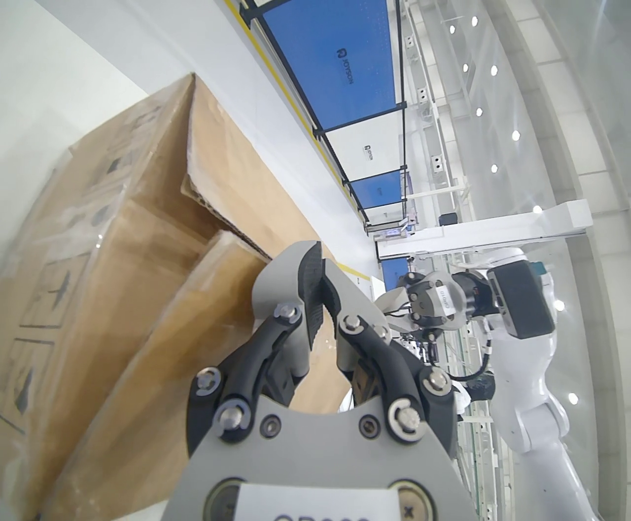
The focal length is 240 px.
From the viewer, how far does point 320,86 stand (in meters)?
2.364

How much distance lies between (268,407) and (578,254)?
657.8 centimetres

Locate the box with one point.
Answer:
(148, 222)

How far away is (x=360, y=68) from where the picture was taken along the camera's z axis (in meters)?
2.184

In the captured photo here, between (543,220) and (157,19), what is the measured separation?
6.325 metres

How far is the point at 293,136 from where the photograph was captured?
239.5cm

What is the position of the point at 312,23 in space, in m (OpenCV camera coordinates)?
(-0.086, -1.904, 1.791)

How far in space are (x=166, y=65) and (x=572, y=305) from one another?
275.12 inches

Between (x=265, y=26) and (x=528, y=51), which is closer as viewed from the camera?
(x=265, y=26)

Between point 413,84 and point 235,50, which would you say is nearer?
point 235,50

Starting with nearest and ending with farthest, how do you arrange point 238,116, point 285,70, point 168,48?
point 168,48
point 238,116
point 285,70

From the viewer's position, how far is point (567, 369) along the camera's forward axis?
4548mm

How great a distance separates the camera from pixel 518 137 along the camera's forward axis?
4.781 m

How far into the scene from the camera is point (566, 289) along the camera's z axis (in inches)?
178.25

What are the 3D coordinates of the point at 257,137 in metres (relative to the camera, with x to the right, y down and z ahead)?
(-0.493, -0.930, 1.754)

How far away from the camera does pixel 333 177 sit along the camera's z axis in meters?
3.661

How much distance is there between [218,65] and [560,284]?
6742 millimetres

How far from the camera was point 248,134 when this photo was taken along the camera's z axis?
164.0 centimetres
